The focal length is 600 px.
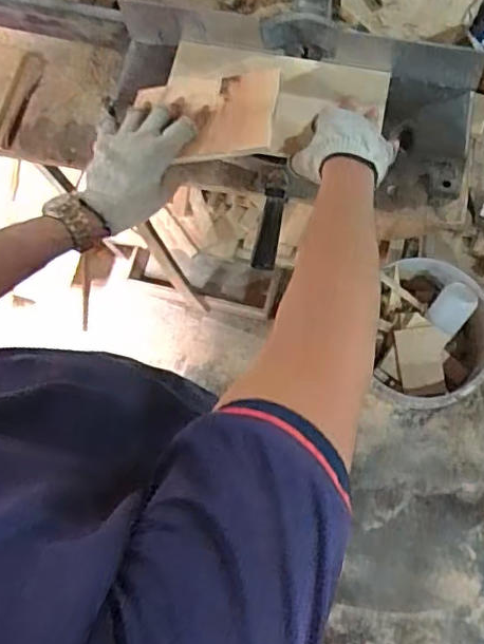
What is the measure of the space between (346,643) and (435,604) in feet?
0.674

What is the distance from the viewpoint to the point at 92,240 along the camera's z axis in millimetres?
613

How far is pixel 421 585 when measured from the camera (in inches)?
50.43

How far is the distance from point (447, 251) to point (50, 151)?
32.14 inches

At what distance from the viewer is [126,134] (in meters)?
0.652

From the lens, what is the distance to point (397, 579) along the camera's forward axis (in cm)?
128.8

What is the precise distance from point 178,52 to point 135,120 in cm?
15.3

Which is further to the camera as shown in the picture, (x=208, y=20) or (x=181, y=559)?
(x=208, y=20)

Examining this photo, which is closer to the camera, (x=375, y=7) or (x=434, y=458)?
(x=375, y=7)

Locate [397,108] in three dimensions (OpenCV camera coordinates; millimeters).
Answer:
(193, -266, 708)

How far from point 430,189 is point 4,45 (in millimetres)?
603

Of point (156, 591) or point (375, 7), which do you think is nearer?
point (156, 591)

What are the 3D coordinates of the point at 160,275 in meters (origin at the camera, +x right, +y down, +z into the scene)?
(-0.190, -0.119, 1.497)

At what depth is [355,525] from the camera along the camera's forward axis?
1.316m

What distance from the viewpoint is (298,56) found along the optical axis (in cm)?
74.4

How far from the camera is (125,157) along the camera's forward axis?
0.633 m

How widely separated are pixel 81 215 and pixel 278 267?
79.6cm

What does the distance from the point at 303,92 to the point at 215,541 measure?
2.071ft

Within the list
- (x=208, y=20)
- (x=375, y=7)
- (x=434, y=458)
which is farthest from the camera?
(x=434, y=458)

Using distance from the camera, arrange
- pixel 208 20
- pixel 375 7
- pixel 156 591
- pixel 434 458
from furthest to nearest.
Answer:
pixel 434 458 > pixel 375 7 > pixel 208 20 > pixel 156 591

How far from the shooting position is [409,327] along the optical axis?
1.165m

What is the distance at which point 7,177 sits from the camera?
1.522 m

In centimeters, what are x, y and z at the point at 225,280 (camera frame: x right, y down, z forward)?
(-3.3, -10.5, 148.1)
